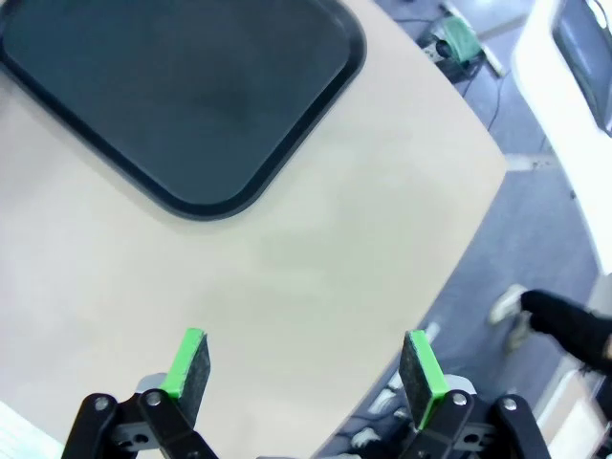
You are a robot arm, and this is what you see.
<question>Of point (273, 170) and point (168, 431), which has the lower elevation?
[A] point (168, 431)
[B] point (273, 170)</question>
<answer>[B]</answer>
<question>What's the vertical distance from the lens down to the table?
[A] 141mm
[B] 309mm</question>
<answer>[B]</answer>
